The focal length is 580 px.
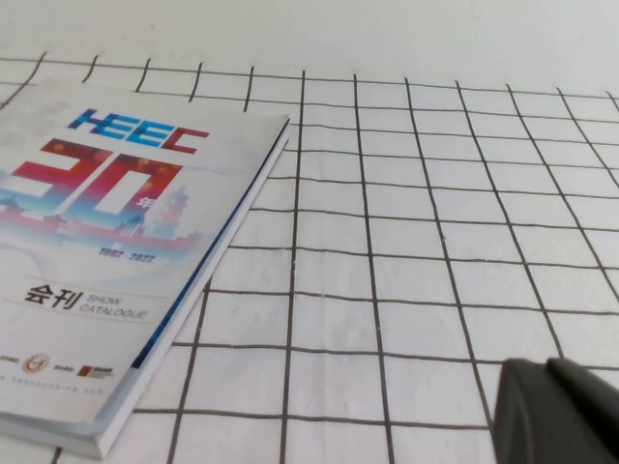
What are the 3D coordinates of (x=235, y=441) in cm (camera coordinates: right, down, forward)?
(-3.1, 8.5, 25.5)

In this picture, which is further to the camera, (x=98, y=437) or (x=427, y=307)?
(x=427, y=307)

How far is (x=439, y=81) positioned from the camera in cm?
54.3

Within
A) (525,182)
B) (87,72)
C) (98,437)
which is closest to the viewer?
(98,437)

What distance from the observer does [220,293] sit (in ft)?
1.052

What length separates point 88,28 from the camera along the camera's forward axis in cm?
52.9

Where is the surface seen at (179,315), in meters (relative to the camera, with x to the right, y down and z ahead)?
(-0.065, 0.036, 0.297)

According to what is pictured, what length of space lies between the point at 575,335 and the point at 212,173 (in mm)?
240

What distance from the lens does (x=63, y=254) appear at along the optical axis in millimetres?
321

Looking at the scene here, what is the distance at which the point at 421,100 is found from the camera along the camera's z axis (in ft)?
1.692

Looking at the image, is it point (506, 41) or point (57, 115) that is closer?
point (57, 115)

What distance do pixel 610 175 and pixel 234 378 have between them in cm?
33.0

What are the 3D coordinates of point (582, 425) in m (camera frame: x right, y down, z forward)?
(0.041, 0.027, 0.088)

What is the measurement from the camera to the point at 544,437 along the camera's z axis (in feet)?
0.281

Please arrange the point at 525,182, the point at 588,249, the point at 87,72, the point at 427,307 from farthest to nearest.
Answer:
the point at 87,72, the point at 525,182, the point at 588,249, the point at 427,307

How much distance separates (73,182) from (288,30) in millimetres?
251

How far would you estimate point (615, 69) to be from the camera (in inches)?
21.18

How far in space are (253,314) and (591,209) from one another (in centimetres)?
25.2

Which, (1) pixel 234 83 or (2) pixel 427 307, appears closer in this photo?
(2) pixel 427 307

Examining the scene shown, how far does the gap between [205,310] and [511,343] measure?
0.161 meters

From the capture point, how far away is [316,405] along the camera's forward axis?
0.890 feet

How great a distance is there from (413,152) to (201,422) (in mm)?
274

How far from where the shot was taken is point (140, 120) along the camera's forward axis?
438mm
